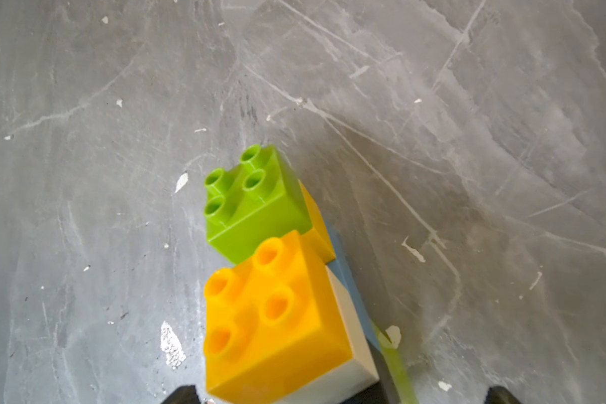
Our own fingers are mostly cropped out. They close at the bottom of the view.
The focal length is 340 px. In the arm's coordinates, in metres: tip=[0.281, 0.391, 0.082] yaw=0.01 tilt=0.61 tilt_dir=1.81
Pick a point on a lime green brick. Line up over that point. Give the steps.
Lime green brick: at (254, 211)
Where the gripper would land: (338, 403)
Gap right in the picture ~ -0.028 m
Gap up in the picture ~ 0.052 m
Picture right, in the arm's axes = (cos(yaw), sin(yaw)) = (cos(0.01), sin(0.01)) = (1.000, 0.010)
Picture up, in the arm's axes = (-sin(yaw), cos(yaw)) = (-0.010, 1.000)
Move = gap right * picture right + gap up * picture up = -0.028 * (1.000, 0.010) + 0.052 * (-0.010, 1.000) = (-0.029, 0.052) m
Goal = tip + move = (0.281, 0.391) + (-0.029, 0.052) = (0.252, 0.443) m
Distance to move = sqrt((-0.029)**2 + 0.052**2) = 0.060 m
Lined up before moving (within 0.02 m)? 0.060 >= 0.02, so no
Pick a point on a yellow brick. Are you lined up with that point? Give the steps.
Yellow brick: at (278, 340)
Where the gripper would land: (338, 403)
Gap right in the picture ~ -0.011 m
Gap up in the picture ~ 0.020 m
Picture right, in the arm's axes = (cos(yaw), sin(yaw)) = (cos(0.01), sin(0.01)) = (1.000, 0.010)
Picture up, in the arm's axes = (-sin(yaw), cos(yaw)) = (-0.010, 1.000)
Move = gap right * picture right + gap up * picture up = -0.011 * (1.000, 0.010) + 0.020 * (-0.010, 1.000) = (-0.011, 0.020) m
Goal = tip + move = (0.281, 0.391) + (-0.011, 0.020) = (0.270, 0.411) m
Distance to move = sqrt((-0.011)**2 + 0.020**2) = 0.023 m
Lined up (within 0.02 m)? 0.023 >= 0.02, so no
